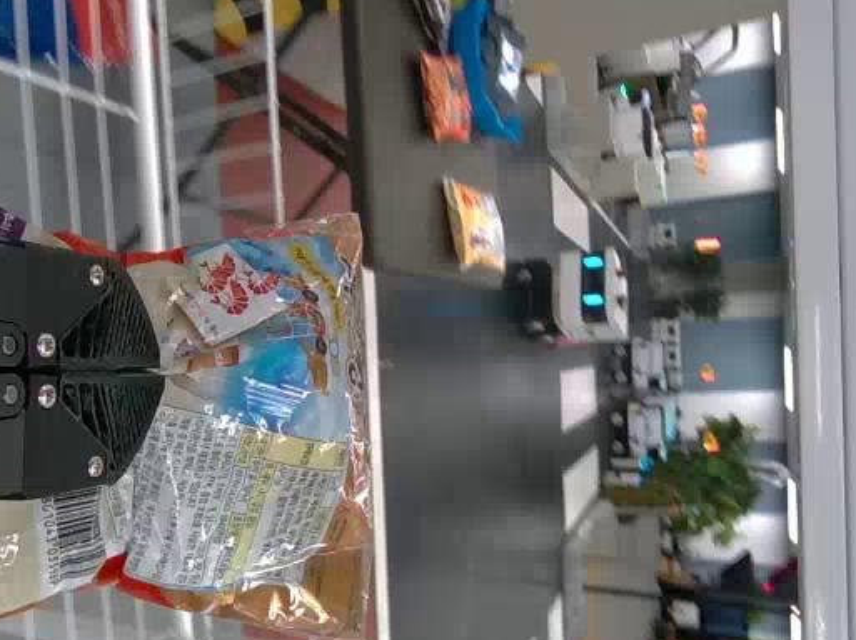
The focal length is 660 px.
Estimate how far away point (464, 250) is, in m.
1.333
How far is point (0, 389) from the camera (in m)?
0.117
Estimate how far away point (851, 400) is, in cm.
24.9
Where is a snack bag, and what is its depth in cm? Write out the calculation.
Pixel: (443, 70)
Opposite edges: (443, 57), (450, 140)
Size in the image = sqrt((450 - 443)**2 + (140 - 57)**2) = 83 px
Real size ~ 15.8 cm
Depth = focal length * real size / size in the image = 660 * 15.8 / 83 = 125.6 cm
